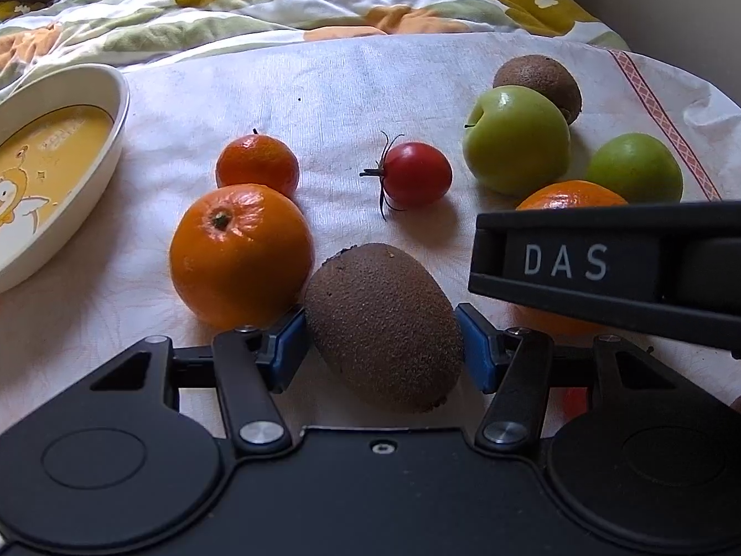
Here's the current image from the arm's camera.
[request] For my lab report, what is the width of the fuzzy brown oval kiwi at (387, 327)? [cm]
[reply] 4.4 cm
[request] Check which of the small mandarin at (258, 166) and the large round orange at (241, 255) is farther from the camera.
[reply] the small mandarin
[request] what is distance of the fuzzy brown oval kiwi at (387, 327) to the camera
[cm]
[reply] 12.1 cm
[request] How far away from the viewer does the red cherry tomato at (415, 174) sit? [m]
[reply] 0.189 m
